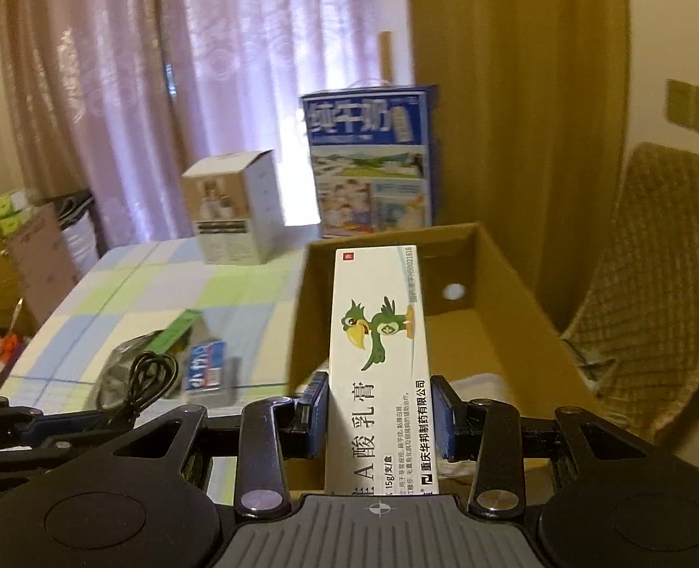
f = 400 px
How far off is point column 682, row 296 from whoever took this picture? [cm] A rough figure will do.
53 centimeters

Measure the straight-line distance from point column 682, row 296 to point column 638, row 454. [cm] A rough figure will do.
71 centimeters

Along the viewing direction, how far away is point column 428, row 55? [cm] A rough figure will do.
67 centimeters

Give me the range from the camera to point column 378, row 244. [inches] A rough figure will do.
19 inches

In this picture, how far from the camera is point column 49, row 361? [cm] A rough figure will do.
55 centimeters

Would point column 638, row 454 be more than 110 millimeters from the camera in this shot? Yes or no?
No

